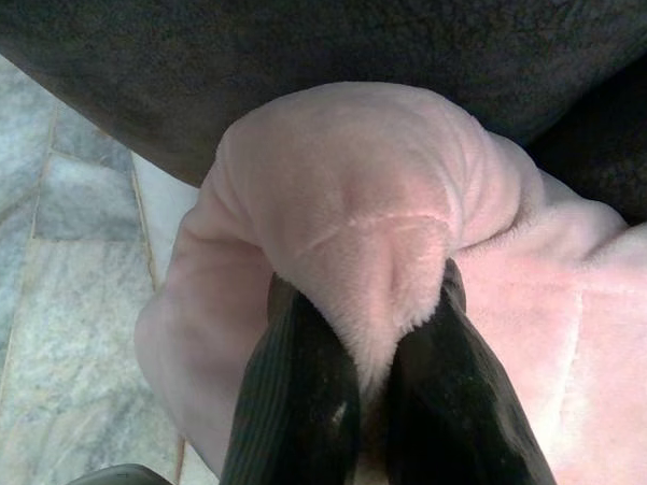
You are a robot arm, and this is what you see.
the pillow at column 366, row 227 depth (mm): 58
distance from camera to the spot at column 108, row 40 (mm): 121
the spot at column 466, row 122 depth beyond the spot at column 286, row 225 (mm): 46
camera depth of the spot at column 143, row 74 (mm): 137
point-to-point distance the spot at column 143, row 74–the spot at column 108, row 40 (mm): 16
estimated depth of the spot at column 407, row 107 (mm): 95
closest between the spot at column 491, row 205 and the spot at column 0, row 237: spot at column 491, row 205
direct distance the pillow at column 366, row 227–the spot at column 407, row 107 (mm): 48
